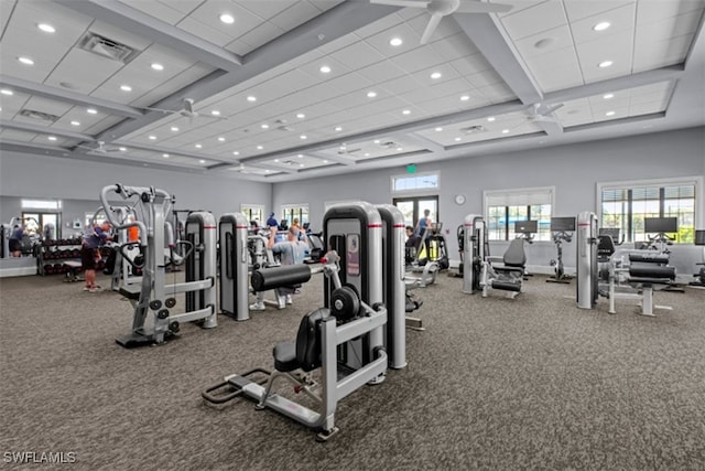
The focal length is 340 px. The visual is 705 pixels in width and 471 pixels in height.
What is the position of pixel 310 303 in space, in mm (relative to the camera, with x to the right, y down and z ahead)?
(-695, 1120, 5645)

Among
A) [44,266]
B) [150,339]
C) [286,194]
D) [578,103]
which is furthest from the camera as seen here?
[286,194]

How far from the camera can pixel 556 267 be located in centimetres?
788

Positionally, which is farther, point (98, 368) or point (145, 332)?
point (145, 332)

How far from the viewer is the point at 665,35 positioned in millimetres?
3951

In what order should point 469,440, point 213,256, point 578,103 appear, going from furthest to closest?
point 578,103 → point 213,256 → point 469,440

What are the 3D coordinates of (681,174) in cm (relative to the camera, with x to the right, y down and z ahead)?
(689, -127, 721)

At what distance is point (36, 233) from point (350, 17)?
10.9 meters

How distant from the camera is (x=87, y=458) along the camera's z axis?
190 centimetres

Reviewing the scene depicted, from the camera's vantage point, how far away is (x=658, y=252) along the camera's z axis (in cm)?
638

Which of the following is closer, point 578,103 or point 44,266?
point 578,103

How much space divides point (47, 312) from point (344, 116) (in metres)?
5.86

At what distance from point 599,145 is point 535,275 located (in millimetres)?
3391

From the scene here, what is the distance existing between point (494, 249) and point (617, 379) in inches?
290

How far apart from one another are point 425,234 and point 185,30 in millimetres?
4315

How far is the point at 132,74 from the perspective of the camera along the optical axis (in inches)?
197

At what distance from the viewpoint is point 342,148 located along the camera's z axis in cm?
945

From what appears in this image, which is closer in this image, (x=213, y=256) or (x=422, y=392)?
(x=422, y=392)

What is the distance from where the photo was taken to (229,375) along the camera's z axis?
292 centimetres

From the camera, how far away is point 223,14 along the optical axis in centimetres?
366

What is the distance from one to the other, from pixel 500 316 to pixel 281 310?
315 centimetres

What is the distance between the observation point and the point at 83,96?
19.0 ft

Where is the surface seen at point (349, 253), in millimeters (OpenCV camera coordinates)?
(-23, 147, 2881)
